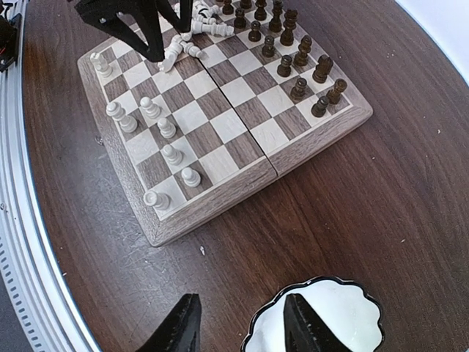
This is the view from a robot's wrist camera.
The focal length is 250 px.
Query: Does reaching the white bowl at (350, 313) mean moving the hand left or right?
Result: right
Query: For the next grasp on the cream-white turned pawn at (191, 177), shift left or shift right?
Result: left
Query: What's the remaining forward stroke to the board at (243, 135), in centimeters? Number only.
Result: 18.1
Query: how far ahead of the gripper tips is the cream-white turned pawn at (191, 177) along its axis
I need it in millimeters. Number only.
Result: 136
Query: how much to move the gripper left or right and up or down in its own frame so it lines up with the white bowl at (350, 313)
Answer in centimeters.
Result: right 11.3, down 12.7
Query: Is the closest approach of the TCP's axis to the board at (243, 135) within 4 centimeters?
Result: yes
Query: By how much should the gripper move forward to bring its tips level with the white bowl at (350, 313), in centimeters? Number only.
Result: 7.2
